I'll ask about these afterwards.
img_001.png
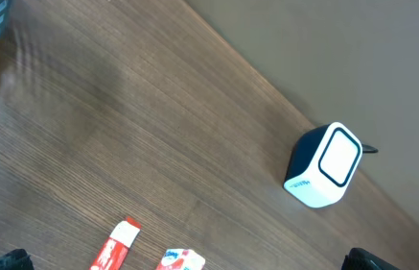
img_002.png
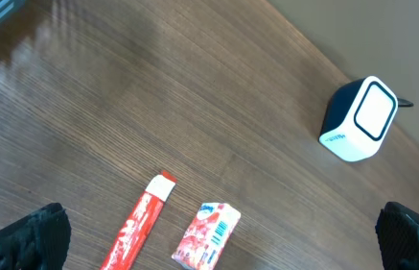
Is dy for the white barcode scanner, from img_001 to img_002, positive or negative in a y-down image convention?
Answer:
negative
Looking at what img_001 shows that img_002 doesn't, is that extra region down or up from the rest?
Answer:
up
